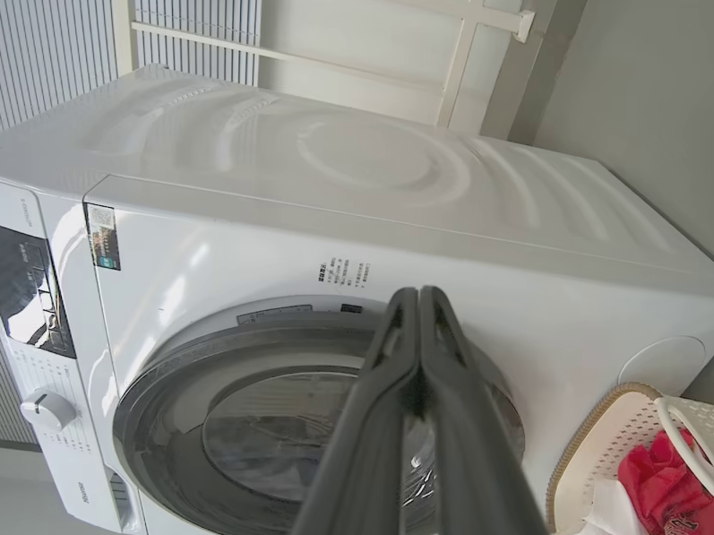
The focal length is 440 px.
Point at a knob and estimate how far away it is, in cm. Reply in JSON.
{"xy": [48, 410], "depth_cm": 58.4}
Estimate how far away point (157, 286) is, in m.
0.486
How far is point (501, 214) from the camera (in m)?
0.585
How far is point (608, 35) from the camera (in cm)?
102.0
